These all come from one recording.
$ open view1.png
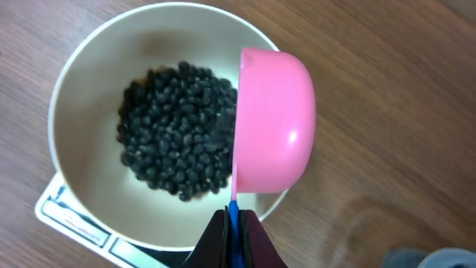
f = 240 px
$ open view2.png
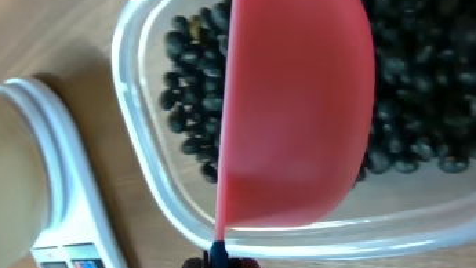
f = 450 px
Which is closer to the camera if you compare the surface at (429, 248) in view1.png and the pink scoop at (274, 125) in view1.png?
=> I'd say the pink scoop at (274, 125) in view1.png.
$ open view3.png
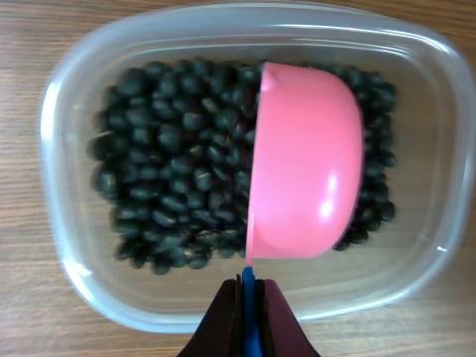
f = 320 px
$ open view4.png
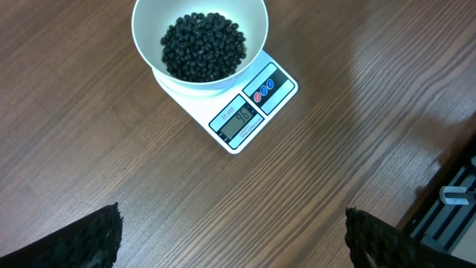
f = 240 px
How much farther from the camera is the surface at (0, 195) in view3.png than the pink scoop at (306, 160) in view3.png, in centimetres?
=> Around 8.1 centimeters, I think.
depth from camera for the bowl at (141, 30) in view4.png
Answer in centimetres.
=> 30.1 centimeters.
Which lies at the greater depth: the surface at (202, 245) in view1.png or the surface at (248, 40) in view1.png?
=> The surface at (248, 40) in view1.png lies farther out.
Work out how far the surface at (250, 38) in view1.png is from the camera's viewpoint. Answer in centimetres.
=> Somewhere near 18.0 centimeters.
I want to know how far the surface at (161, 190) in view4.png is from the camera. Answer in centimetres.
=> It's 35.8 centimeters away.
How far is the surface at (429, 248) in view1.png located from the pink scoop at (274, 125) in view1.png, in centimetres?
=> About 32.3 centimeters apart.
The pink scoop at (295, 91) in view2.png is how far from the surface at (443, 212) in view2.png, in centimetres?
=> Around 6.1 centimeters.
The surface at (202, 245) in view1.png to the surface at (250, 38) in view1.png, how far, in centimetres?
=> I get 15.4 centimeters.
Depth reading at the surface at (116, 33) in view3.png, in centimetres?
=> I'd estimate 9.9 centimeters.
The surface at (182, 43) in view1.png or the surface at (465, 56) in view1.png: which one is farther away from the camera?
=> That would be the surface at (465, 56) in view1.png.
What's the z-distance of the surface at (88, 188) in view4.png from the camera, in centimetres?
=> Around 35.4 centimeters.
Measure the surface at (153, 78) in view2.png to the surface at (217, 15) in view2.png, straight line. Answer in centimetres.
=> I get 4.4 centimeters.
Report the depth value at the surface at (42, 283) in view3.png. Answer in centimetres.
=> Its depth is about 19.2 centimeters.
